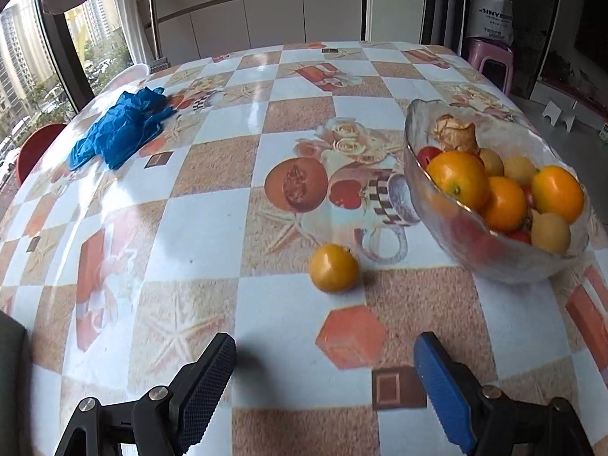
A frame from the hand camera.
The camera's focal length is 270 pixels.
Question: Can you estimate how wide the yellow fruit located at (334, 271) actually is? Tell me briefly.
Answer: Approximately 0.9 inches.

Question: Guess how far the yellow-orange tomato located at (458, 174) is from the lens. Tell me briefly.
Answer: 4.2 inches.

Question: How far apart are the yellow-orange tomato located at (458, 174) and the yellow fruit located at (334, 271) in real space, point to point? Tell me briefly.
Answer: Close to 2.8 inches.

